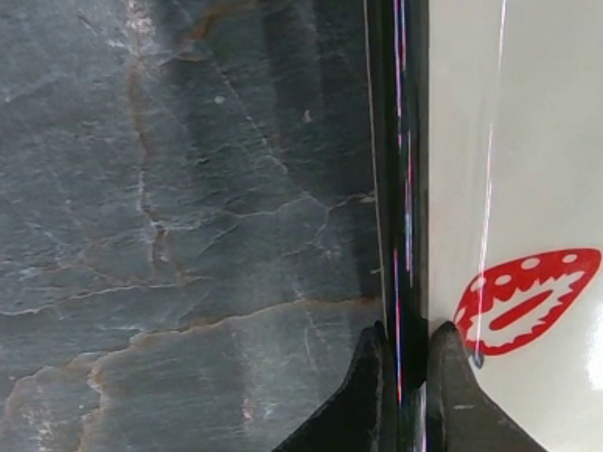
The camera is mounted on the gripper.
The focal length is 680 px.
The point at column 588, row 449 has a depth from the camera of nineteen centimetres.
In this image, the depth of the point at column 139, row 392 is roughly sixteen centimetres.
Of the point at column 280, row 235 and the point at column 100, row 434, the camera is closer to the point at column 280, row 235.
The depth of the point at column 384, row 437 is nine centimetres.
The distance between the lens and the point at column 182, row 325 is fifteen centimetres.
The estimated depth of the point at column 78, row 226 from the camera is thirteen centimetres.
